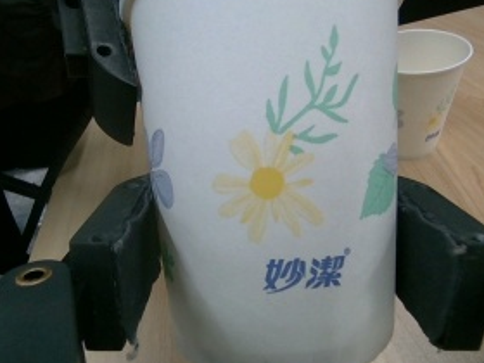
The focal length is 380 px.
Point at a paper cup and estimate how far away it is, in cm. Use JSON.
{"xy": [265, 49], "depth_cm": 6.5}
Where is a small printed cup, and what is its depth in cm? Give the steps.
Position in the image: (436, 52)
Endpoints: (435, 30), (435, 144)
Apparent span = 144 - 30 = 114 px
Real span ≈ 8.6 cm
Depth = focal length × real span / apparent span = 380 × 8.6 / 114 = 28.7 cm
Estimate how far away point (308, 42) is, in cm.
6.5
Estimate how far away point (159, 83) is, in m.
0.075
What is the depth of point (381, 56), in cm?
7.3
